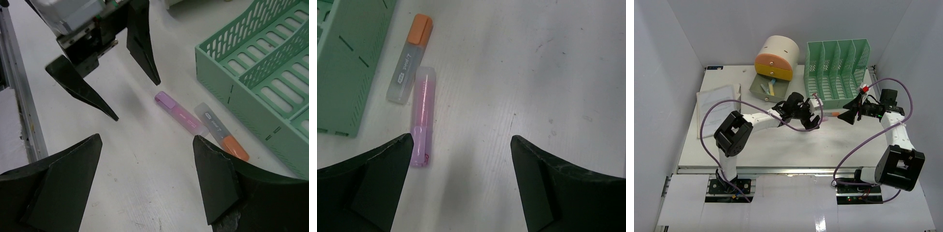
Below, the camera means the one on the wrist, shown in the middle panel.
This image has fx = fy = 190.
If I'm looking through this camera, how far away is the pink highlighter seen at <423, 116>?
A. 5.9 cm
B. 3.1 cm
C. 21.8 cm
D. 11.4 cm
C
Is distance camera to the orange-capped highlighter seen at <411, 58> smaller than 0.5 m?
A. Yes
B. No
A
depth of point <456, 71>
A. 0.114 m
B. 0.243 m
B
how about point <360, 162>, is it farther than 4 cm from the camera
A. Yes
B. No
A
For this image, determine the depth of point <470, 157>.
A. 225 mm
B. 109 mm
A
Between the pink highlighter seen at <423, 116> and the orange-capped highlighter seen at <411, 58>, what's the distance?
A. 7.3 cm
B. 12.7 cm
A
